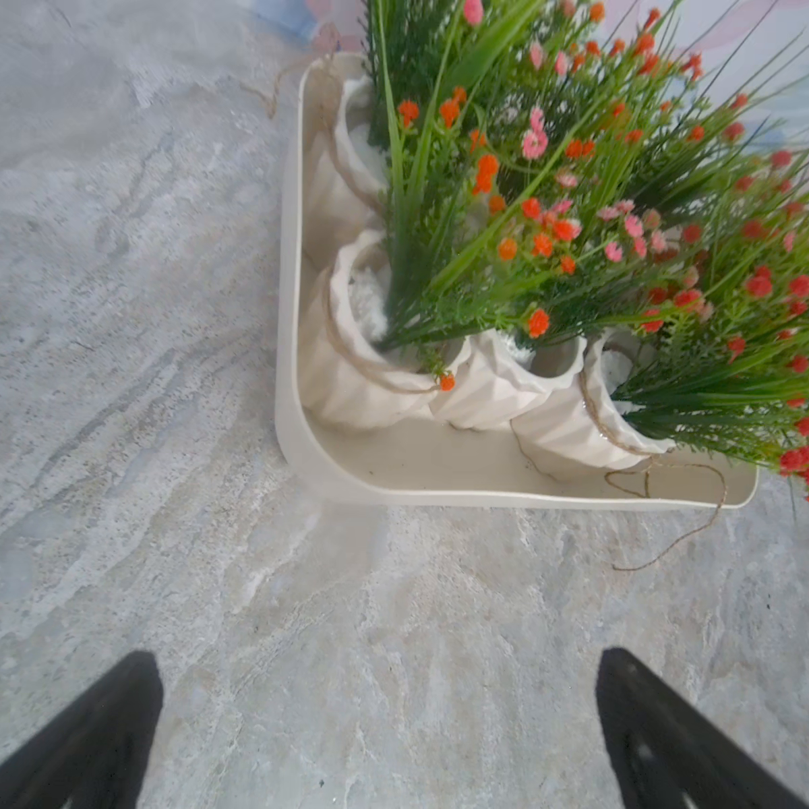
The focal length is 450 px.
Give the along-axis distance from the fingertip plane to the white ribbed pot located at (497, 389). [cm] 18.4
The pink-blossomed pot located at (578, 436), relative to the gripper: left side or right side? right
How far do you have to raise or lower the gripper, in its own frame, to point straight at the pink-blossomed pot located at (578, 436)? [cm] 6.7 down
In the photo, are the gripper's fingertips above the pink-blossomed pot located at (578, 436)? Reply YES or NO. NO
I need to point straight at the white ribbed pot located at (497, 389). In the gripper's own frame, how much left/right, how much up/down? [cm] 7.1 to the right, then 2.3 down
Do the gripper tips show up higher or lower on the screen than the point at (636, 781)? higher
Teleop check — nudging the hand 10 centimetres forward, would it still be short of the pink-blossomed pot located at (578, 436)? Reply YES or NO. YES
